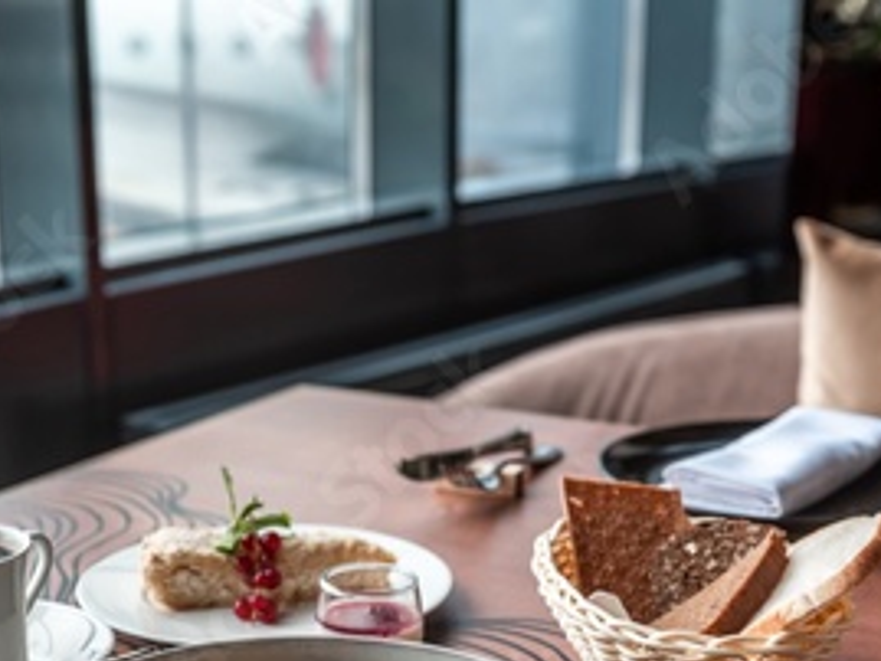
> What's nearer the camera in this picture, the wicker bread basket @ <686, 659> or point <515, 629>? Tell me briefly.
Looks like the wicker bread basket @ <686, 659>.
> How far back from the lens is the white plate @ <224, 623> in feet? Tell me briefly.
Roughly 4.5 ft from the viewpoint.
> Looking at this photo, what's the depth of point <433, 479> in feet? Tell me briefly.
5.4 ft, roughly.
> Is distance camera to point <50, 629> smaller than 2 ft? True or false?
False
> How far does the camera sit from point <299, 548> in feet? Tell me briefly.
Looks like 4.6 ft.
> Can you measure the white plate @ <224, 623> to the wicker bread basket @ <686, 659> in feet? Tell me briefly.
~0.9 ft
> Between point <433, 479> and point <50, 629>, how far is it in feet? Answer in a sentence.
I get 1.2 ft.
